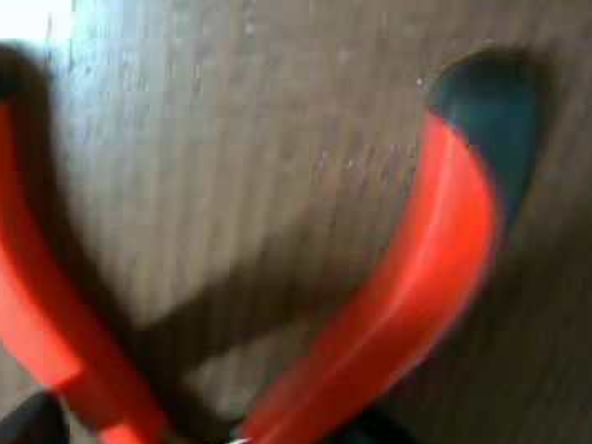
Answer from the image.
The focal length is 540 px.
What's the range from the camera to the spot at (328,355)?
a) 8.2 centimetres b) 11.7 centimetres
a) 8.2 centimetres

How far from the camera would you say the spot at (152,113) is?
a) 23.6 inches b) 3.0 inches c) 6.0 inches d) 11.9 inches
b) 3.0 inches

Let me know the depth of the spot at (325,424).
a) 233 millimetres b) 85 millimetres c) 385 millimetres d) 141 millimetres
b) 85 millimetres

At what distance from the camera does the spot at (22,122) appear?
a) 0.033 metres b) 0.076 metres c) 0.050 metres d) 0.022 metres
b) 0.076 metres

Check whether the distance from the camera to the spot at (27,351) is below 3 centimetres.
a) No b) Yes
a) No

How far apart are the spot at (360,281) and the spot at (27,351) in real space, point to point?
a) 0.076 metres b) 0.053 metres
b) 0.053 metres

